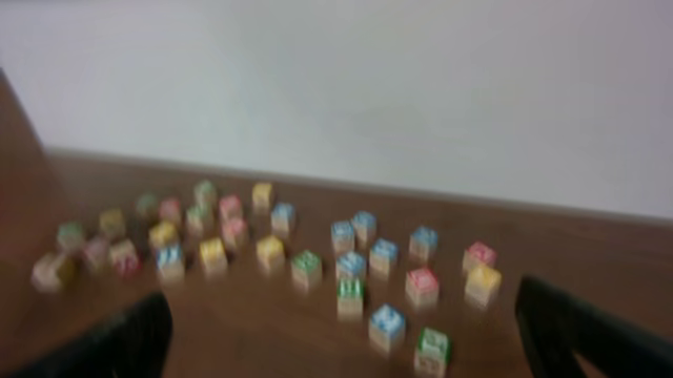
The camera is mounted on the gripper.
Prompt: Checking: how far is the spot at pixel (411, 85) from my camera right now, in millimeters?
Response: 555 millimeters.

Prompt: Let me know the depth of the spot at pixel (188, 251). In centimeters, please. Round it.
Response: 53 centimeters.

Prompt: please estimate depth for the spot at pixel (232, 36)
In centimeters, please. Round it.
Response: 60 centimeters.

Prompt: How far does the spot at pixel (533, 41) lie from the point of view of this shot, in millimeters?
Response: 476 millimeters.

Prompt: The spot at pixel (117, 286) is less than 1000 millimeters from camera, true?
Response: Yes.

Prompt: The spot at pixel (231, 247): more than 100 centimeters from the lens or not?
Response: No.

